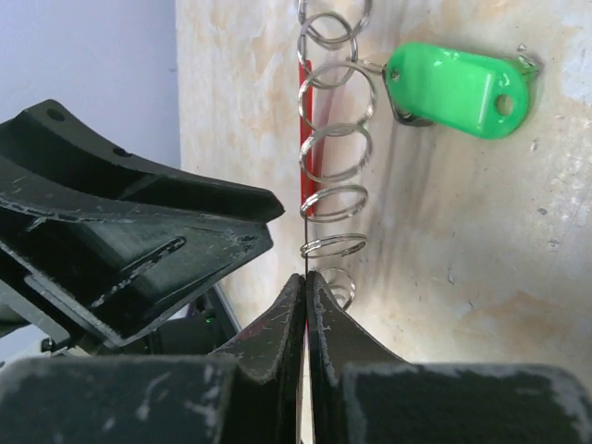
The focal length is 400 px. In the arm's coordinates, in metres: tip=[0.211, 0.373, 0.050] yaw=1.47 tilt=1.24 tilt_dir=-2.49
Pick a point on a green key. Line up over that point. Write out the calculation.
Green key: pixel (458, 88)
Where the gripper would land: (388, 270)
Offset right in the picture ≈ 0.044 m
Offset up in the picture ≈ 0.064 m
Picture right, in the arm's axes = (cos(yaw), sin(yaw)) = (cos(1.47), sin(1.47)) = (0.101, 0.995)
Picture up, in the arm's axes = (-sin(yaw), cos(yaw)) = (-0.995, 0.101)
Move = offset right * picture right + offset up * picture up = 0.044 * (0.101, 0.995) + 0.064 * (-0.995, 0.101) = (-0.059, 0.050) m
Goal = tip + move = (0.211, 0.373) + (-0.059, 0.050) = (0.152, 0.423) m
Length of the move = sqrt((-0.059)^2 + 0.050^2) = 0.077 m
Lined up before the move (within 0.02 m)? 0.077 >= 0.02, so no
